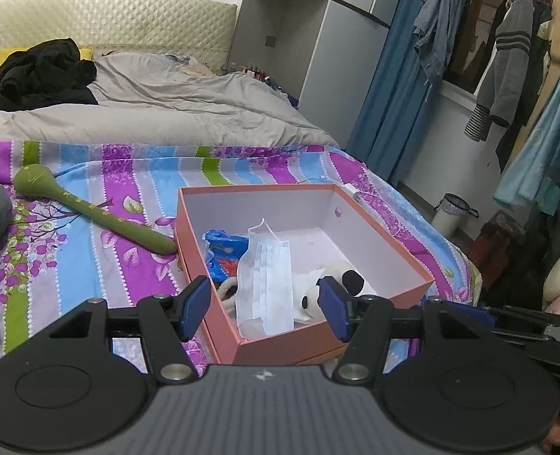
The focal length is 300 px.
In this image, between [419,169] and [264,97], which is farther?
[419,169]

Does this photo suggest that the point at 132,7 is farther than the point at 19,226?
Yes

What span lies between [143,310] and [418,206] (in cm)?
247.5

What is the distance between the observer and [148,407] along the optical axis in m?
0.047

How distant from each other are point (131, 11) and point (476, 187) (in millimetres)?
2657

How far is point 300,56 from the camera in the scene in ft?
6.169

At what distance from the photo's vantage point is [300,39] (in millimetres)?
1841

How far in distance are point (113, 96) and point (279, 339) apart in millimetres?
996

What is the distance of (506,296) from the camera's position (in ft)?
4.266

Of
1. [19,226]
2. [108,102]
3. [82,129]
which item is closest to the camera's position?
[19,226]

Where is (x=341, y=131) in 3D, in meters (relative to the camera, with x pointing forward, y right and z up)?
(2.448, 0.532, 0.817)

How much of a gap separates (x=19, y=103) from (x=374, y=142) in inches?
98.18

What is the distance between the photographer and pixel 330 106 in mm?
2185

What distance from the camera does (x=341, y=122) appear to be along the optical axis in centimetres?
237.9

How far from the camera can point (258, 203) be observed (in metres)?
0.571

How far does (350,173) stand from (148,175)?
1.953 ft

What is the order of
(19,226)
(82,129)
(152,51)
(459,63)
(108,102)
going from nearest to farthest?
(19,226) < (82,129) < (108,102) < (152,51) < (459,63)

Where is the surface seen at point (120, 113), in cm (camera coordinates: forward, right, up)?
(69.7, -43.5, 31.0)

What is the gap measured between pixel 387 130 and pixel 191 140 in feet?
6.383

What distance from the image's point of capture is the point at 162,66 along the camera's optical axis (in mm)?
1031

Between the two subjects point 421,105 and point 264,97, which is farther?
point 421,105

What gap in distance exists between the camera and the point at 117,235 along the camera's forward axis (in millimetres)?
500

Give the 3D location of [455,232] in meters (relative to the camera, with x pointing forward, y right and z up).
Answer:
(2.050, 1.359, -0.051)
